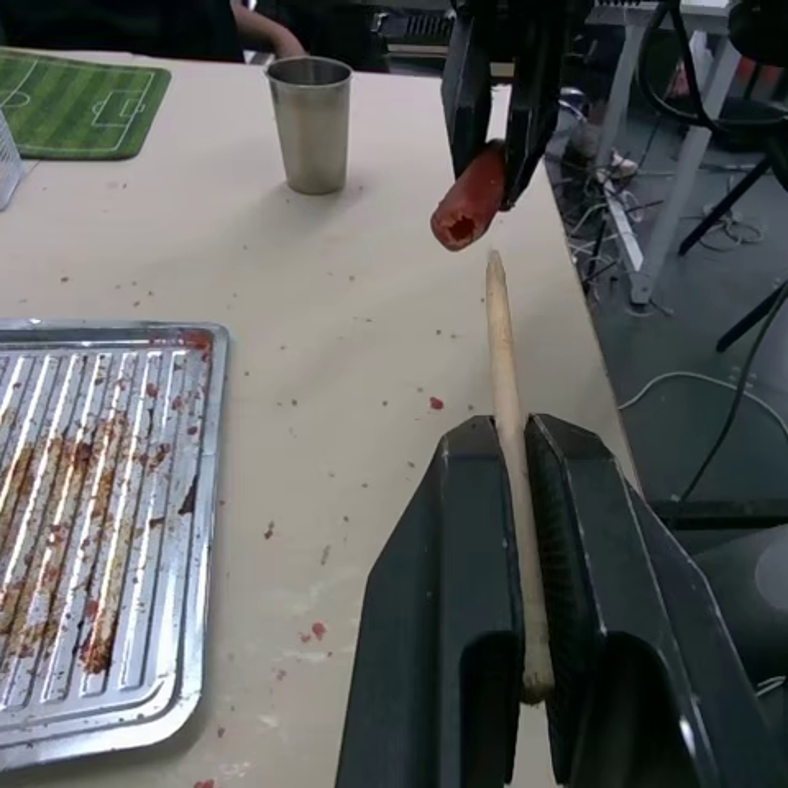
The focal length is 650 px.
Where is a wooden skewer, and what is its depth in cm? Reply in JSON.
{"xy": [537, 677], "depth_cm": 6.7}
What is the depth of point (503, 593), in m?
0.06
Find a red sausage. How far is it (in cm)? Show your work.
Position in the image: (468, 209)
Edge pixels: (457, 182), (496, 212)
Size in pixels = sqrt((496 - 457)**2 + (212 - 182)**2) = 49 px
Real size ~ 1.5 cm
Distance = focal length * real size / size in pixels = 650 * 1.5 / 49 = 19.9 cm
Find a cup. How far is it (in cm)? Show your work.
Position in the image: (307, 86)
Edge pixels: (309, 56), (309, 194)
Size in pixels = 194 - 56 = 138 px
Real size ~ 10.2 cm
Distance = focal length * real size / size in pixels = 650 * 10.2 / 138 = 48.0 cm
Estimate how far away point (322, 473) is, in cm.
31.1
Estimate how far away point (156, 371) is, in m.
0.34
